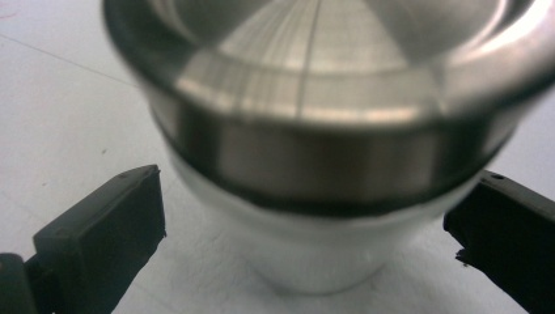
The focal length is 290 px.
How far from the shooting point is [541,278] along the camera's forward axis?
2.54 inches

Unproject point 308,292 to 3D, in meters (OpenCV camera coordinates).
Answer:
(0.013, 0.057, 0.119)

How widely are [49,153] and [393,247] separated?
0.195 metres

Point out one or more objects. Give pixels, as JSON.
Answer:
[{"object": "jar", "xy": [327, 151]}]

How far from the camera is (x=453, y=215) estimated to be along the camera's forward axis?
0.084 m

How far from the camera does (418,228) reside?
0.130 meters

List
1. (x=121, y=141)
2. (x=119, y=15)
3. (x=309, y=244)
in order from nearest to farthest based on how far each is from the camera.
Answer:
1. (x=309, y=244)
2. (x=121, y=141)
3. (x=119, y=15)

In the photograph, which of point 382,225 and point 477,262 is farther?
point 382,225

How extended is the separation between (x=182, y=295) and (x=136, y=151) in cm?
8.5

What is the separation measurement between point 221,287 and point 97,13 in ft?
0.829

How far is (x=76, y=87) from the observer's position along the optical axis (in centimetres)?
19.5

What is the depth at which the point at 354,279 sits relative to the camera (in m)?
0.120

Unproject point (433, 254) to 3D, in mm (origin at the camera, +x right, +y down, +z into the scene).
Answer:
(68, 42, 122)

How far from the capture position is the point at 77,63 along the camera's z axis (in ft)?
0.685

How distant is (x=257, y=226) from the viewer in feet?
0.442

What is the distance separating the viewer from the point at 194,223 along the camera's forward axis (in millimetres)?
138

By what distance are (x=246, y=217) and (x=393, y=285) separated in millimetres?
70

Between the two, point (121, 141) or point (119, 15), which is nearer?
point (121, 141)
